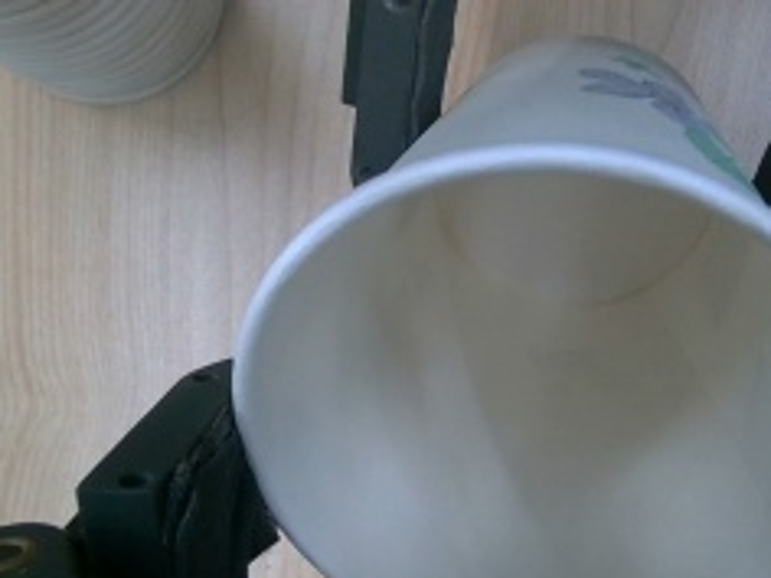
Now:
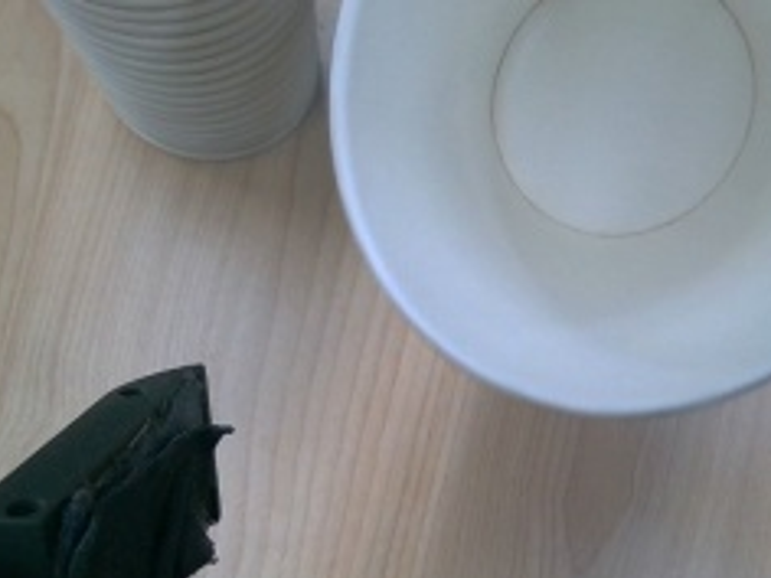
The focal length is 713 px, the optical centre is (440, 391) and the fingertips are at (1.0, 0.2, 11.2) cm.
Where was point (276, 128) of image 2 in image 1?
[190, 52]
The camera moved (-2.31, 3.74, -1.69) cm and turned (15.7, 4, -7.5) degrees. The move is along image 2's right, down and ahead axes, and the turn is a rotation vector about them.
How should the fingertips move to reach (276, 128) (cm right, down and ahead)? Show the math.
Same point in image 1: (190, 52)
Lens distortion: small
With the camera's turn undone = (190, 52) rotated by (-15.7, -4, 7.5) degrees = (190, 233)
Shift in y = 233 − 128 = 105 px
Pixels from centre = 233 − 391 = -158 px
Depth = (focal length × move down − pixels from centre × move ahead) ÷ shift = (713 × 3.74 − (-158) × (-1.69)) ÷ 105 = (2666.62 − 267.02) ÷ 105 = 2399.6 ÷ 105 = 22.9 cm
Right of the camera = (x − centre x) × depth ÷ focal length = (276 − 440) × 22.9 ÷ 713 = -5.3 cm
Down from the camera = (y − centre y) × depth ÷ focal length = (128 − 391) × 22.9 ÷ 713 = -8.4 cm
From the fingertips = (right, down, depth) − fingertips = (-5.3, -8.4, 22.9) − (1.0, 0.2, 11.2) = (-6.3, -8.6, 11.7) cm
Between the fingers? no
